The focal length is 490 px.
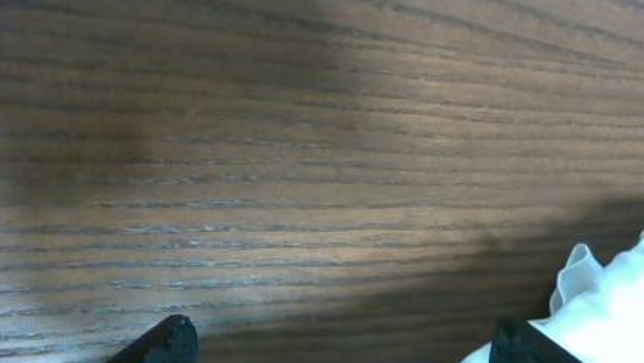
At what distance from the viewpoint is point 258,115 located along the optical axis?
0.144 metres

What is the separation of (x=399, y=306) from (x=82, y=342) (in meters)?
0.096

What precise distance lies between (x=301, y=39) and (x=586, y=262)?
13.6 centimetres

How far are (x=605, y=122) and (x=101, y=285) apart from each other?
0.194m

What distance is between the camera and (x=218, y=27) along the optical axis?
0.139 metres

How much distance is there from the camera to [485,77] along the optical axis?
173mm

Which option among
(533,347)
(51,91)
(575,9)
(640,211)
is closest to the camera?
(533,347)

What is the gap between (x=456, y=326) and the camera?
0.175 m

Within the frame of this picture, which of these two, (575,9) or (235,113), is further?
(575,9)

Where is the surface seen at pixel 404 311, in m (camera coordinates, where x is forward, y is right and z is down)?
(0.167, 0.028, 0.044)

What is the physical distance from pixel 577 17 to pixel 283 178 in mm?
134

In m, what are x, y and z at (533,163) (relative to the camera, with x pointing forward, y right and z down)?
(0.184, 0.080, -0.007)

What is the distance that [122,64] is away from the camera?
0.130 metres

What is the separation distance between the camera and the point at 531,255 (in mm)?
186

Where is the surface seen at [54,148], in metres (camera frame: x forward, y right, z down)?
(0.126, -0.068, -0.009)

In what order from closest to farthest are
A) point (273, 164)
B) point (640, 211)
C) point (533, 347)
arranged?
point (533, 347), point (273, 164), point (640, 211)

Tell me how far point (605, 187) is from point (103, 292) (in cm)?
19.0

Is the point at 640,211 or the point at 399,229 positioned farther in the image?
the point at 640,211

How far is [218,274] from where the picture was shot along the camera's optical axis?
14.4 cm

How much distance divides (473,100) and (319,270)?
0.080 metres

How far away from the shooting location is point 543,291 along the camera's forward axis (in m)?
0.190

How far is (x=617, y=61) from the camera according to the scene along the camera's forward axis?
19.7 centimetres

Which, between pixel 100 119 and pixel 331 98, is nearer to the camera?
pixel 100 119
